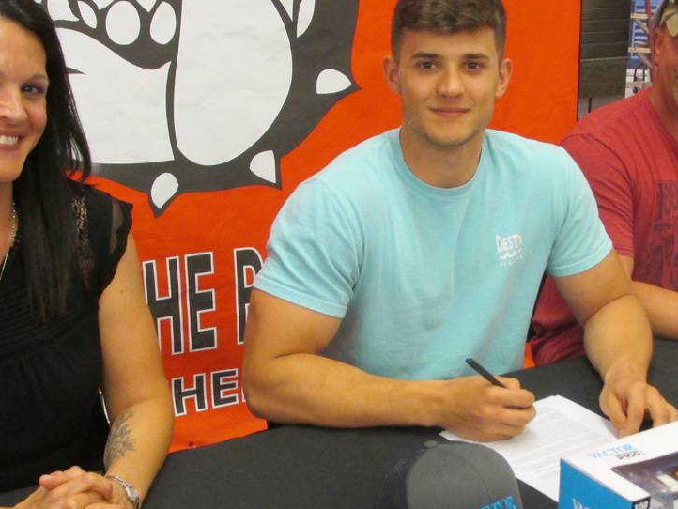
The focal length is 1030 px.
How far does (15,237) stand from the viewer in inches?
56.0

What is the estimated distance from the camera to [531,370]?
155cm

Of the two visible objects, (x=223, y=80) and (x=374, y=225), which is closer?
(x=374, y=225)

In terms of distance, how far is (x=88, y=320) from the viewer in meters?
1.45

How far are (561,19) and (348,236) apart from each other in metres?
1.40

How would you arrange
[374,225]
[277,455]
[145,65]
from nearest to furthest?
[277,455]
[374,225]
[145,65]

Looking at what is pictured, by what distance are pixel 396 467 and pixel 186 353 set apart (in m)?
1.52

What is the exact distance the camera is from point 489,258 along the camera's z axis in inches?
63.5

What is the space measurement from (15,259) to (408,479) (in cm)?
66

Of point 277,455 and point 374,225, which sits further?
point 374,225

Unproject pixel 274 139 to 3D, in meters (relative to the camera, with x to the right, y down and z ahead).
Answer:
(-0.15, -0.27, 2.47)

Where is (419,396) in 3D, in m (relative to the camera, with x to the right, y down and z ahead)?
(0.10, 0.19, 1.32)

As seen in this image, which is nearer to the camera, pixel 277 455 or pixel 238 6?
pixel 277 455

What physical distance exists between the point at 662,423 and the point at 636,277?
688 millimetres

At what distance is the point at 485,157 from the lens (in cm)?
165

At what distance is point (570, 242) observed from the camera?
1675mm

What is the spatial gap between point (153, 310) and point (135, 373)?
100 centimetres

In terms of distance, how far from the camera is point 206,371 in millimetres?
2567

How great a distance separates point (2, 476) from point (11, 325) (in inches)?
8.6

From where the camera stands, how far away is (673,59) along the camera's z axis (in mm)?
1875

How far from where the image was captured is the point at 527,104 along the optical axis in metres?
2.67

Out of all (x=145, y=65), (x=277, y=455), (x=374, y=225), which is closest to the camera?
(x=277, y=455)

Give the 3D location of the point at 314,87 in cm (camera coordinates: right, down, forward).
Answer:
(-6, -40, 248)
